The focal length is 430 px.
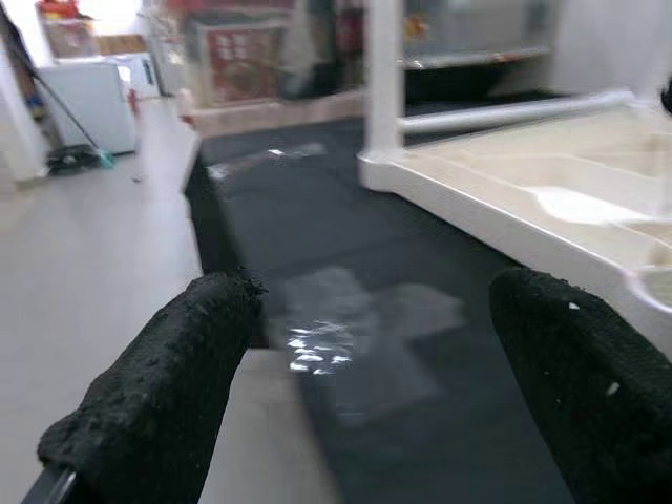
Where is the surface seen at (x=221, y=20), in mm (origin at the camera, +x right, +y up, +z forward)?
(-285, 549, 1013)

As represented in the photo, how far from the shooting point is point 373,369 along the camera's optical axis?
246 mm

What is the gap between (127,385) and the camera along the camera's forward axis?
60mm

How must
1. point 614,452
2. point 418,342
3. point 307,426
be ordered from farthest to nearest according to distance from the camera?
point 418,342, point 307,426, point 614,452

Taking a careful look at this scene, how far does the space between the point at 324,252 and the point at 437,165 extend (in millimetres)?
170

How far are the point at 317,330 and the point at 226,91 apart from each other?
95.7cm

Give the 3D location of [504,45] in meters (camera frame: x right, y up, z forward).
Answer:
(0.336, 0.424, 0.880)

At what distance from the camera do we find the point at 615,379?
6.2 cm

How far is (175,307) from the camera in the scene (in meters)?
0.078

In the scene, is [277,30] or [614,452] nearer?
[614,452]

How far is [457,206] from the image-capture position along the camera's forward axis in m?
0.374

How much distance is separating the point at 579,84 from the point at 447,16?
313mm

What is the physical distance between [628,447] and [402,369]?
0.617ft

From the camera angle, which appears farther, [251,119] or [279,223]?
[251,119]

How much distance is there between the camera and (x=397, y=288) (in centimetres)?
31.7

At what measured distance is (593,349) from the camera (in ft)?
0.220

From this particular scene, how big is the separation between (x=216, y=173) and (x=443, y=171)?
320mm

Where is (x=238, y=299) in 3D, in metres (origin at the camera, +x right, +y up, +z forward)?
(-0.022, -0.010, 0.092)

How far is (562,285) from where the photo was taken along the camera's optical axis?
83mm

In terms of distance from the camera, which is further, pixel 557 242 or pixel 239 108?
pixel 239 108

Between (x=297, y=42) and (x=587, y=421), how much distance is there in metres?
1.158

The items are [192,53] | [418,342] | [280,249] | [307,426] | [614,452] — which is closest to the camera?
[614,452]

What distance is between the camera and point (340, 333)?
10.93 inches
